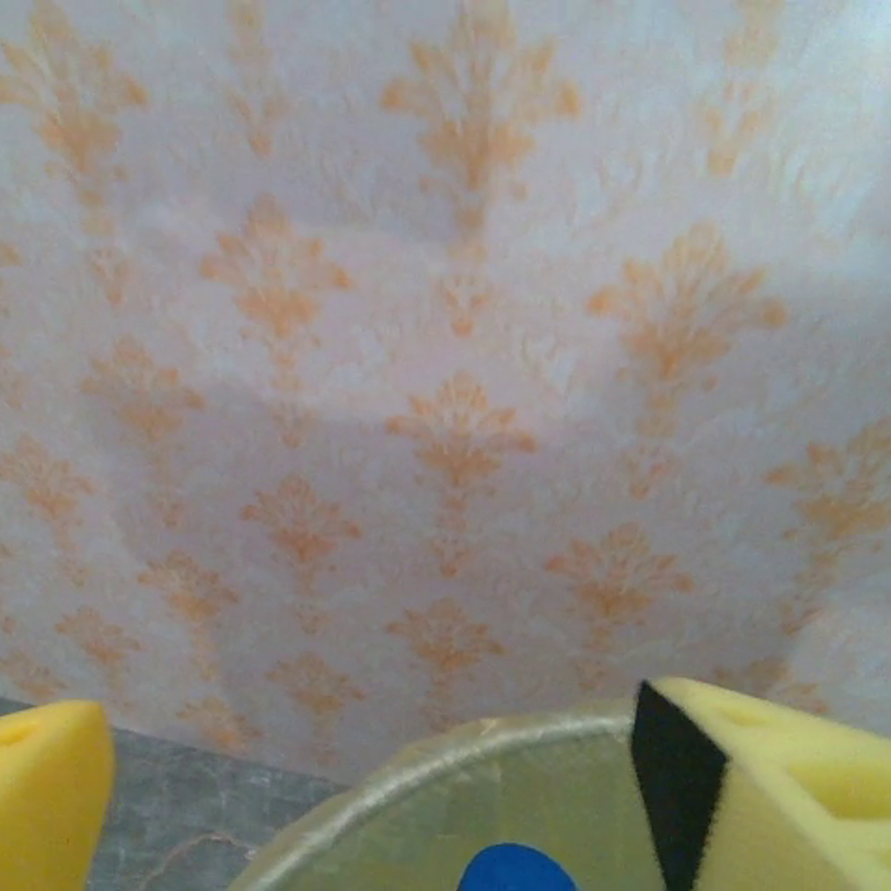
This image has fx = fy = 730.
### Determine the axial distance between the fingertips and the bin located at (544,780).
62 mm or so.

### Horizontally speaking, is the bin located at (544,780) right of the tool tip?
yes

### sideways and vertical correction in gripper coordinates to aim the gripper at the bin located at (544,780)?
It's 45 mm to the right and 86 mm down.

